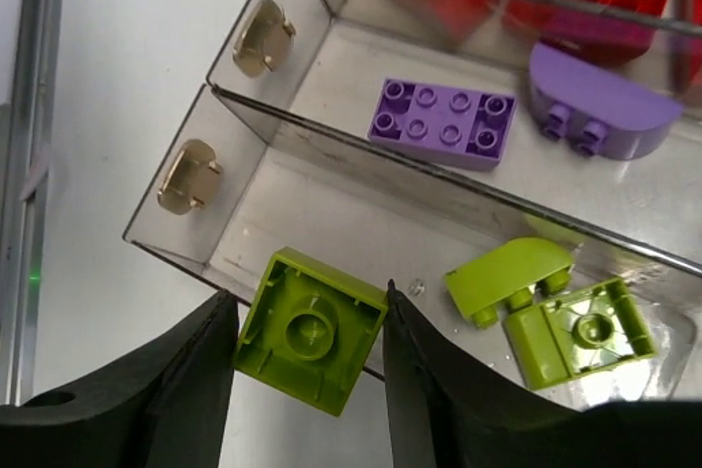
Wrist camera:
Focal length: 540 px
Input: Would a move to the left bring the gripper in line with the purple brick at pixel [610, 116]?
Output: No.
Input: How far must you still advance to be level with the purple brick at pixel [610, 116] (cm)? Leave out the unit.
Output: 9.1
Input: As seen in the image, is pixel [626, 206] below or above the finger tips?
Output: Above.
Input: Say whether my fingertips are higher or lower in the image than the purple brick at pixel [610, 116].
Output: Lower.
